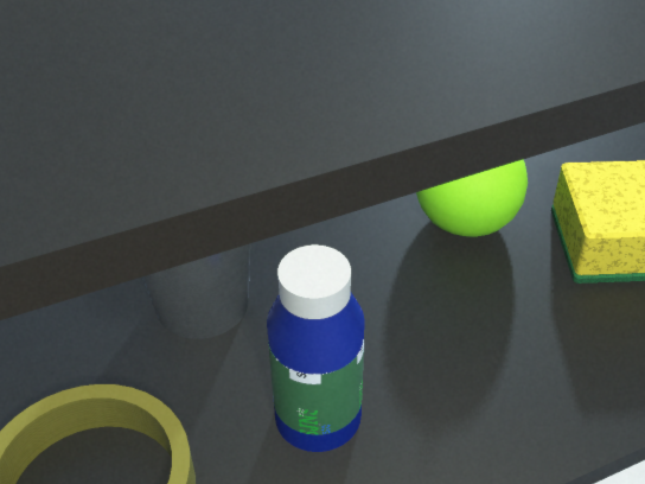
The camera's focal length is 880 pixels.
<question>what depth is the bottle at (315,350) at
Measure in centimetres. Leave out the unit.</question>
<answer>37.1</answer>
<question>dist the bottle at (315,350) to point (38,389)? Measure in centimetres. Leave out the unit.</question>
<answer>16.4</answer>
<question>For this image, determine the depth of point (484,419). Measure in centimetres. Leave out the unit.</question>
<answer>43.4</answer>
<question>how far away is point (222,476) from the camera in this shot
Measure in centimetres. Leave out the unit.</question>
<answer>41.5</answer>
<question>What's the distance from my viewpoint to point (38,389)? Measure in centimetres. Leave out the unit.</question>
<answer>45.2</answer>
